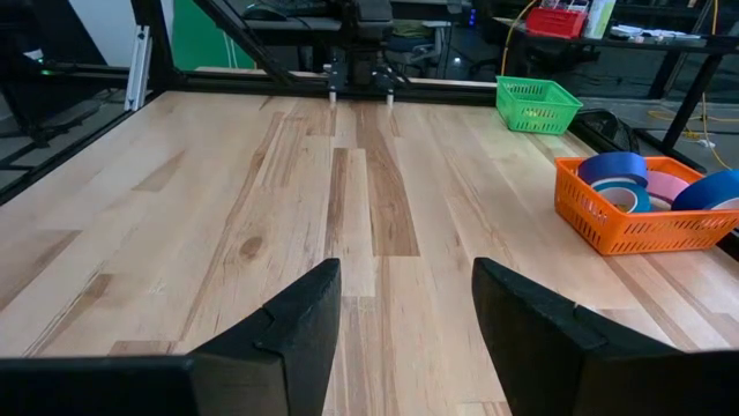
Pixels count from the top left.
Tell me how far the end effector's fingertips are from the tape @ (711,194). 0.366 meters.
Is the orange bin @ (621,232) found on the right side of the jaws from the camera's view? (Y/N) Y.
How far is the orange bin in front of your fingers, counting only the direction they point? 0.211 meters.
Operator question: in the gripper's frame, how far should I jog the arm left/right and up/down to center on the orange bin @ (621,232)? Right: 0.211 meters, then down: 0.083 meters.
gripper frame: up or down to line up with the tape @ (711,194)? Down.
